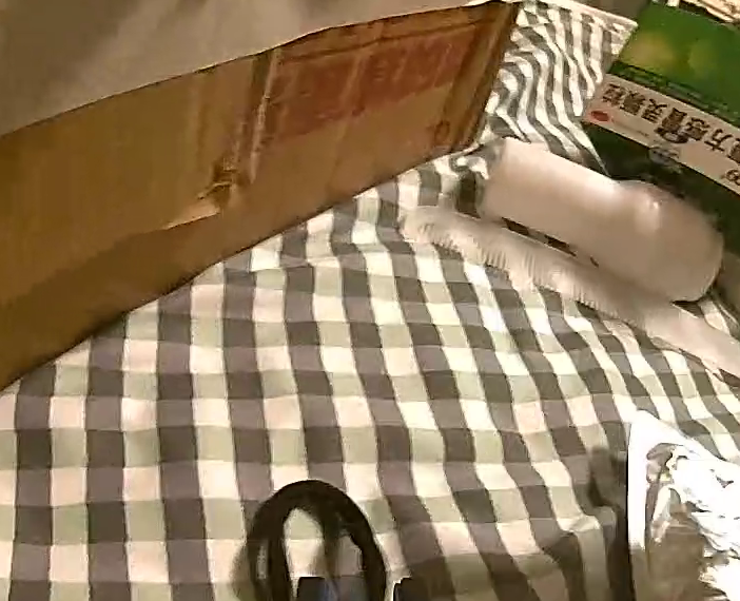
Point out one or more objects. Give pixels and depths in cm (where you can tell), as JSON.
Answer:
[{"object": "checked cloth", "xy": [67, 512], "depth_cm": 13.1}, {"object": "black hair tie", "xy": [316, 528]}]

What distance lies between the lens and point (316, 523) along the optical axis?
14.4cm

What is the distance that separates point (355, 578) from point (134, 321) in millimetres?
92

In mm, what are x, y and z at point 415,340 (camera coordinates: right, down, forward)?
(14, 12, 194)

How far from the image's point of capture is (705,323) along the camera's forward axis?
0.240m

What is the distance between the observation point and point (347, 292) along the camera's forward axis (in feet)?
0.659

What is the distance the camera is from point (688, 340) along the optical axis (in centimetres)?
23.0

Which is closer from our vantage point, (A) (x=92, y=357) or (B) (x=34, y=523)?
(B) (x=34, y=523)

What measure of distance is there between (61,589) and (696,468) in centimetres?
17.1

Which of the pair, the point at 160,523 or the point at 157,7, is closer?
the point at 157,7

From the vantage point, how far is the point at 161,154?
0.134 meters

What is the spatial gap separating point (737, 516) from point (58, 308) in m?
0.195

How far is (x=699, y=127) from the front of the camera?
22.5cm

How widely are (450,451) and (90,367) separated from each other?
0.098 metres

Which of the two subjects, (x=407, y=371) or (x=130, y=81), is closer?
(x=130, y=81)

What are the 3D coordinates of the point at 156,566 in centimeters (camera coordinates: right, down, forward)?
(-4.7, 5.6, 12.7)

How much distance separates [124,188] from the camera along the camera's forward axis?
0.131m

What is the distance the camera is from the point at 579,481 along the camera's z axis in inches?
6.71
